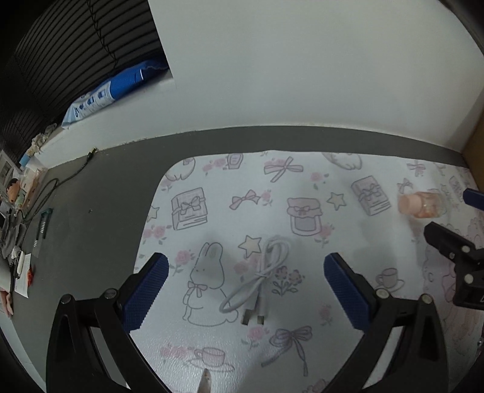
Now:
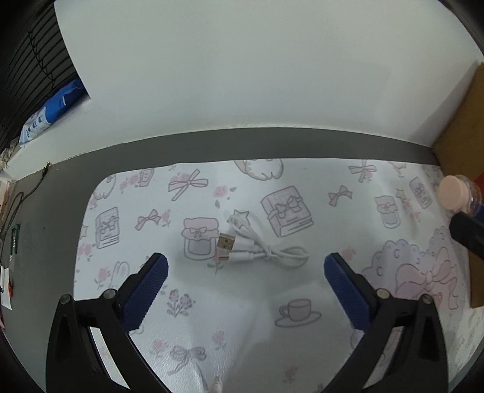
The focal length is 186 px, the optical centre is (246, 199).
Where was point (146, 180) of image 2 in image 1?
[235, 163]
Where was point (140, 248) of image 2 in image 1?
[237, 227]
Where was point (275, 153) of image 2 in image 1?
[353, 149]
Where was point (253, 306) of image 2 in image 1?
hidden
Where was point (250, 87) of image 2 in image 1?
[333, 90]
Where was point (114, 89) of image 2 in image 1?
[203, 72]
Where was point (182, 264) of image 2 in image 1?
[290, 240]
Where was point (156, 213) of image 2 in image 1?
[254, 193]
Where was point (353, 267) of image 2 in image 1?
[421, 242]
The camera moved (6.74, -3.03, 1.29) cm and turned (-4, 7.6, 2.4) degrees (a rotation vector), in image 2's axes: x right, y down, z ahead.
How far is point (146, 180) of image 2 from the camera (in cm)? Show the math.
Match in image 1: (235, 163)
Lens distortion: too large to triangulate
Depth ~ 17.6 cm
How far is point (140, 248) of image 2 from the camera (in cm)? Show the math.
Match in image 1: (237, 227)
Lens distortion: too large to triangulate
Depth ~ 14.3 cm
